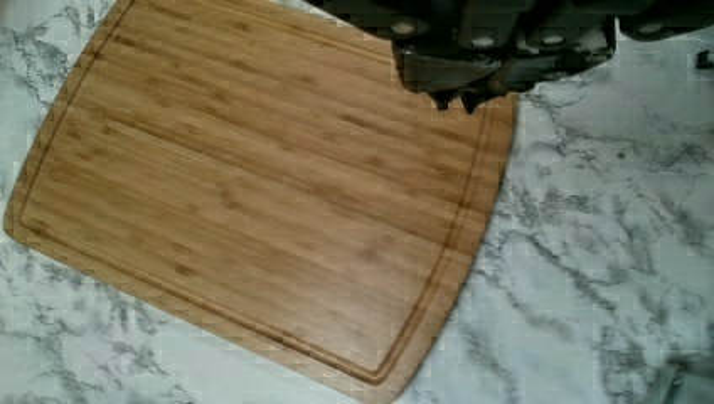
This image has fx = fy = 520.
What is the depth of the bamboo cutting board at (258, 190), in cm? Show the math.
Real size ≈ 29.1 cm
Edge pixels: (198, 323), (334, 25)
Size in pixels = √((334 - 198)² + (323 - 25)²) = 328 px
Depth = focal length · real size / size in pixels = 520 · 29.1 / 328 = 46.1 cm
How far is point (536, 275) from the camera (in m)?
0.425
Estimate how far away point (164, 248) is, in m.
0.452
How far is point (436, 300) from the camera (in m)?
0.412
